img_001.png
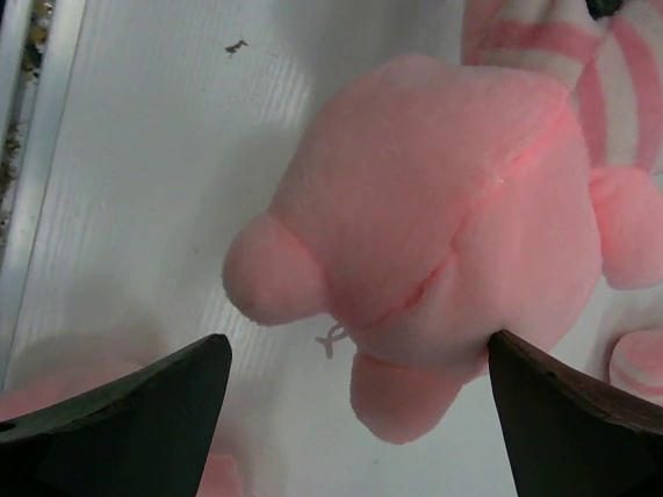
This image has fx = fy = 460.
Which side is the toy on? right
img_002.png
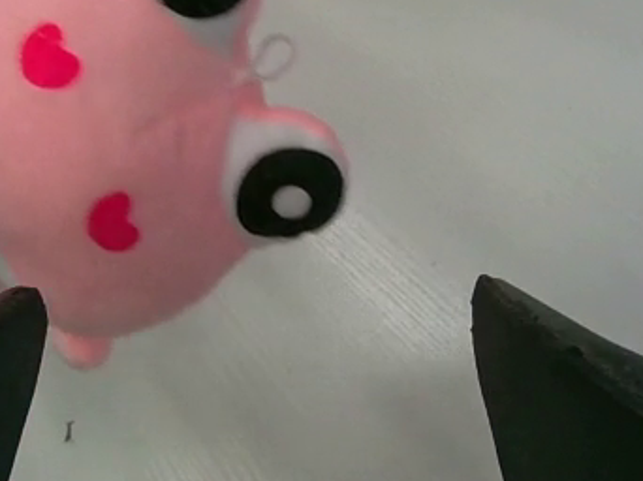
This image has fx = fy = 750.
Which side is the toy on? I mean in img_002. left
